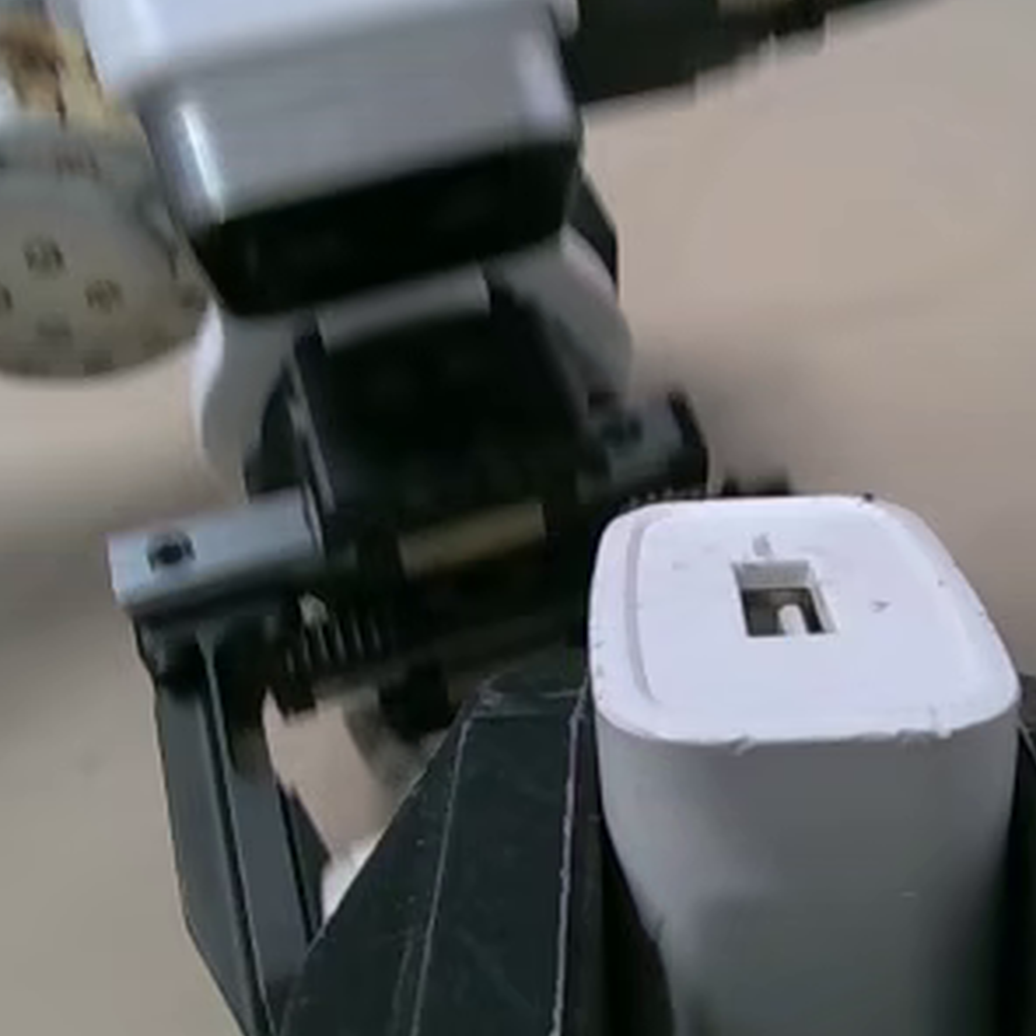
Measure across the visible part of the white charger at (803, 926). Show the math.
True size ~ 1.8 cm
Edges: (645, 928), (995, 924)
Apparent size = sqrt((995 - 645)**2 + (928 - 924)**2) = 350 px
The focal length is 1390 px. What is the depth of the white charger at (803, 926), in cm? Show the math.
Depth = focal length * true size / apparent size = 1390 * 1.8 / 350 = 7.1 cm
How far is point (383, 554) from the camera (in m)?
0.167
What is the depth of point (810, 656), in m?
0.072
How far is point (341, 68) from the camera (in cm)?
13.0
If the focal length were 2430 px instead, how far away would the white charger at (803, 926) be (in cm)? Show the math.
Depth = focal length * true size / apparent size = 2430 * 1.8 / 350 = 12.5 cm
